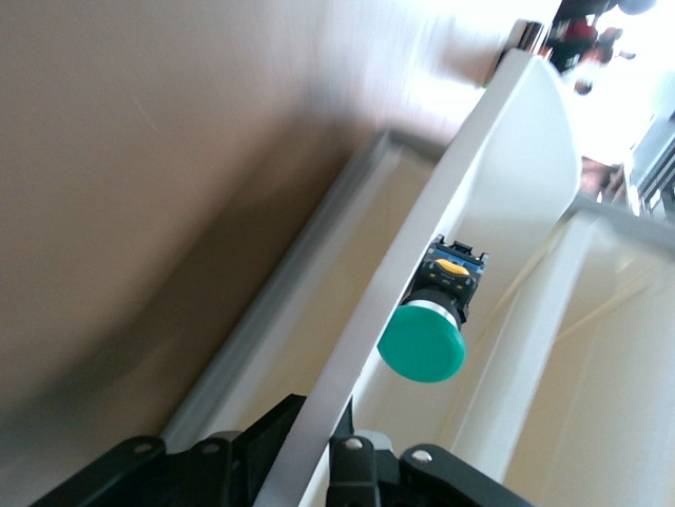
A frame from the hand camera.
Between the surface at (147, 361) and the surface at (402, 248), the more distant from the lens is the surface at (147, 361).
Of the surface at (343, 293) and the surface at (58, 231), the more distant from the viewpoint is the surface at (343, 293).
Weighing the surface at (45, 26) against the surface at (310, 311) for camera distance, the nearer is the surface at (45, 26).
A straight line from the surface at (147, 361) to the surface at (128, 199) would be 8 cm long.
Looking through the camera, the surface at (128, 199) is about 13 cm away.
